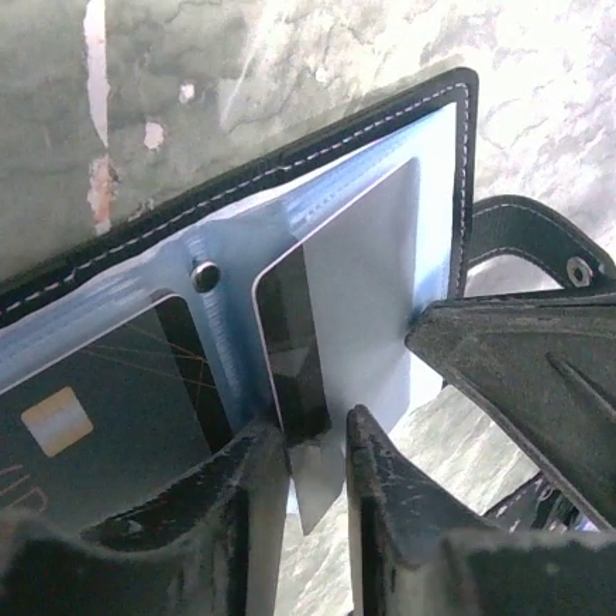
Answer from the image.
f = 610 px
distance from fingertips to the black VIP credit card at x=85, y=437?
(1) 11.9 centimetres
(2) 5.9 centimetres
2
